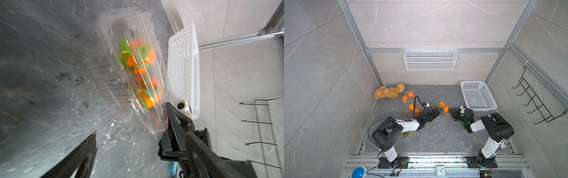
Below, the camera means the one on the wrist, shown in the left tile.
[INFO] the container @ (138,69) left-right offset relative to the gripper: Left 5 mm
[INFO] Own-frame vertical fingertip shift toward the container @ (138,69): Up
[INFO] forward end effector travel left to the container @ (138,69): 84 mm
